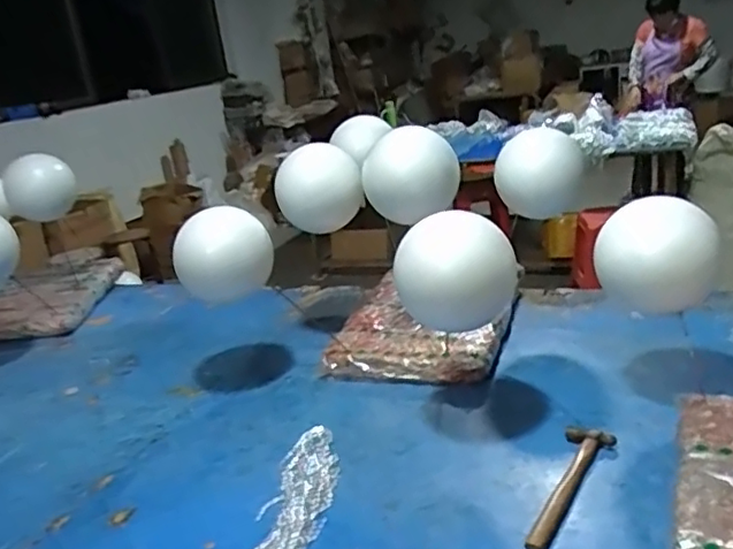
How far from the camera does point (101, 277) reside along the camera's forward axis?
7.757 ft

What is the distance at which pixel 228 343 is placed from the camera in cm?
163.5

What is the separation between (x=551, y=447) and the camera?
1077mm

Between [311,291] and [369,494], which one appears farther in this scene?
[311,291]

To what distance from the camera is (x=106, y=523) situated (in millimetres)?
1056

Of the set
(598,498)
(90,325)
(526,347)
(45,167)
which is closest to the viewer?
(598,498)

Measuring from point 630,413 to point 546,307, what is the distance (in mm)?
519

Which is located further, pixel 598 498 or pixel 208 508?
pixel 208 508

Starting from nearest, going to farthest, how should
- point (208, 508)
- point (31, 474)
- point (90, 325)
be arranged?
point (208, 508) → point (31, 474) → point (90, 325)

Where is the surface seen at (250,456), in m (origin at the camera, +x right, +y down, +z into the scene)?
(-0.207, 0.323, 1.152)

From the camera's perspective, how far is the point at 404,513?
956mm

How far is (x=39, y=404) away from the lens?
1503 mm

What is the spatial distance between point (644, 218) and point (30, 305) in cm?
181.9

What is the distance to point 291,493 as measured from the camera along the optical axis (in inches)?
40.60

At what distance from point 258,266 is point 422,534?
0.70 meters

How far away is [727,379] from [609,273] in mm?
296

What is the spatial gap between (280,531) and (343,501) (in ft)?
0.38

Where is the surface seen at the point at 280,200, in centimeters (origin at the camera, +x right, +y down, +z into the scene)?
(-20.8, -17.8, 155.9)

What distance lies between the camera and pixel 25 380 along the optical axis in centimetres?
169.8

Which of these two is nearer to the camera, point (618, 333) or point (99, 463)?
point (99, 463)

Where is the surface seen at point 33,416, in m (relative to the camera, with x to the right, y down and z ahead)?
(-0.738, 0.314, 1.431)

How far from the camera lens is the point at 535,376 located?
1.29 m

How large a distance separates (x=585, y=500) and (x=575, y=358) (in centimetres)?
47.0
